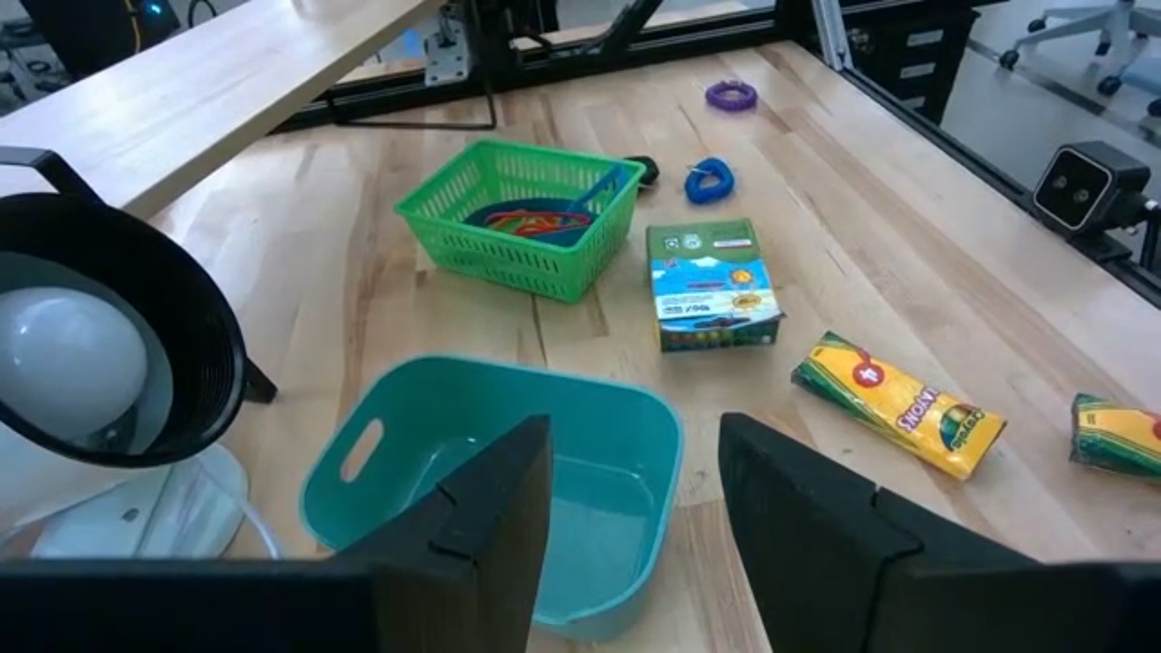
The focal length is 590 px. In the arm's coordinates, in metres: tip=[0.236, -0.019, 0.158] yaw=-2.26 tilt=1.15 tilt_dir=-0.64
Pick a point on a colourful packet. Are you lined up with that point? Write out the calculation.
Colourful packet: pixel (1114, 428)
Going straight down, the gripper lands: below the picture
Offset right in the picture ≈ 0.216 m
Offset up in the picture ≈ 0.096 m
Picture right, in the arm's axes = (cos(yaw), sin(yaw)) = (cos(-2.26), sin(-2.26)) = (-0.636, -0.772)
Picture up, in the arm's axes = (-sin(yaw), cos(yaw)) = (0.772, -0.636)
Move = offset right × picture right + offset up × picture up = 0.216 × (-0.636, -0.772) + 0.096 × (0.772, -0.636) = (-0.063, -0.228) m
Goal = tip + move = (0.236, -0.019) + (-0.063, -0.228) = (0.173, -0.247) m
Length of the move = √((-0.063)² + (-0.228)²) = 0.237 m
Lined up (within 0.02 m)? 0.237 ≥ 0.02, so no
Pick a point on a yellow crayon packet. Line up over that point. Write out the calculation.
Yellow crayon packet: pixel (949, 432)
Going straight down, the gripper lands: below the picture
Offset right in the picture ≈ 0.146 m
Offset up in the picture ≈ 0.102 m
Picture right, in the arm's axes = (cos(yaw), sin(yaw)) = (cos(-2.26), sin(-2.26)) = (-0.636, -0.772)
Picture up, in the arm's axes = (-sin(yaw), cos(yaw)) = (0.772, -0.636)
Move = offset right × picture right + offset up × picture up = 0.146 × (-0.636, -0.772) + 0.102 × (0.772, -0.636) = (-0.014, -0.178) m
Goal = tip + move = (0.236, -0.019) + (-0.014, -0.178) = (0.222, -0.197) m
Length of the move = √((-0.014)² + (-0.178)²) = 0.179 m
Lined up to begin with (within 0.02 m)? 0.179 ≥ 0.02, so no
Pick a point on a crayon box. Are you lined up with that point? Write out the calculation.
Crayon box: pixel (715, 305)
Going straight down, the gripper lands: below the picture
Offset right in the picture ≈ 0.049 m
Offset up in the picture ≈ 0.197 m
Picture right, in the arm's axes = (cos(yaw), sin(yaw)) = (cos(-2.26), sin(-2.26)) = (-0.636, -0.772)
Picture up, in the arm's axes = (-sin(yaw), cos(yaw)) = (0.772, -0.636)
Move = offset right × picture right + offset up × picture up = 0.049 × (-0.636, -0.772) + 0.197 × (0.772, -0.636) = (0.121, -0.163) m
Goal = tip + move = (0.236, -0.019) + (0.121, -0.163) = (0.357, -0.182) m
Length of the move = √(0.121² + (-0.163)²) = 0.203 m
Lined up (within 0.02 m)? 0.203 ≥ 0.02, so no
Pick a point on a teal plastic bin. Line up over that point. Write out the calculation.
Teal plastic bin: pixel (448, 401)
Going straight down, the gripper lands: below the picture
Offset right in the picture ≈ -0.100 m
Offset up in the picture ≈ 0.130 m
Picture right, in the arm's axes = (cos(yaw), sin(yaw)) = (cos(-2.26), sin(-2.26)) = (-0.636, -0.772)
Picture up, in the arm's axes = (-sin(yaw), cos(yaw)) = (0.772, -0.636)
Move = offset right × picture right + offset up × picture up = -0.100 × (-0.636, -0.772) + 0.130 × (0.772, -0.636) = (0.164, -0.005) m
Goal = tip + move = (0.236, -0.019) + (0.164, -0.005) = (0.400, -0.024) m
Length of the move = √(0.164² + (-0.005)²) = 0.164 m
Lined up to begin with (within 0.02 m)? 0.164 ≥ 0.02, so no
